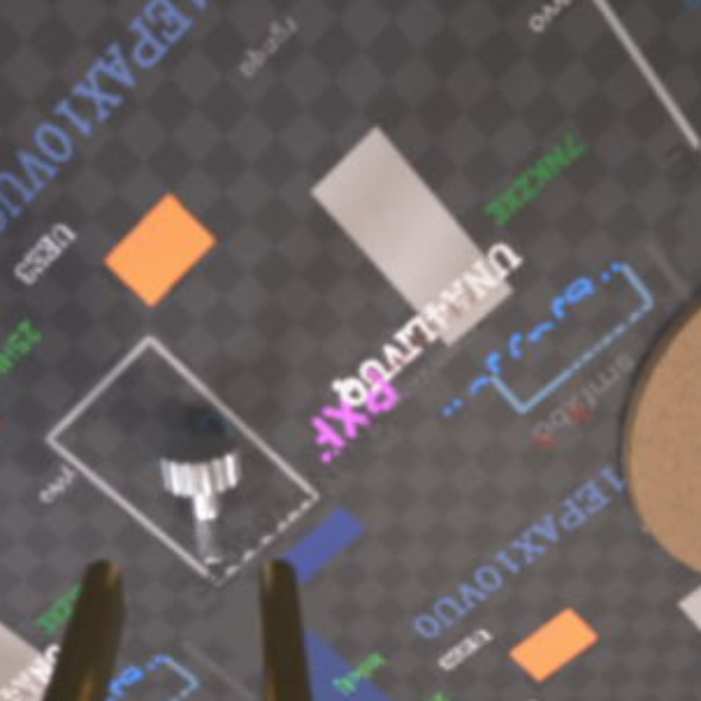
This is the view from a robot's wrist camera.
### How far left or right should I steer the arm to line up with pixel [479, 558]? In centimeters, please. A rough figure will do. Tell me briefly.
Probably 8cm right.

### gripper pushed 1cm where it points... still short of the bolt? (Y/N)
Y

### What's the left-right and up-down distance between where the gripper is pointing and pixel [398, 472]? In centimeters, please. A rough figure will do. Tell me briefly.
Shift 5cm right and 1cm up.

